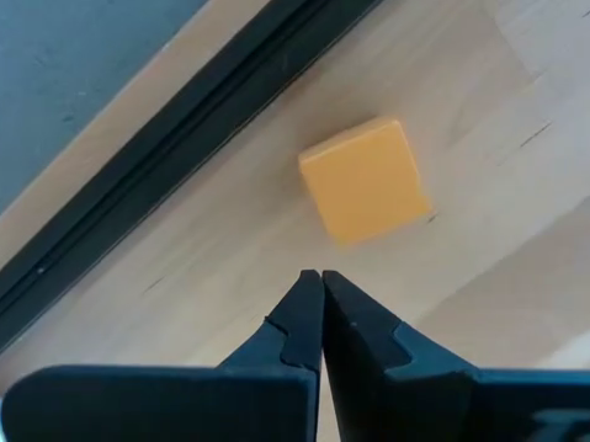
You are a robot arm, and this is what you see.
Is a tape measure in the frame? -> no
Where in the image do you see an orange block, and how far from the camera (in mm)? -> <363, 180>, 117 mm
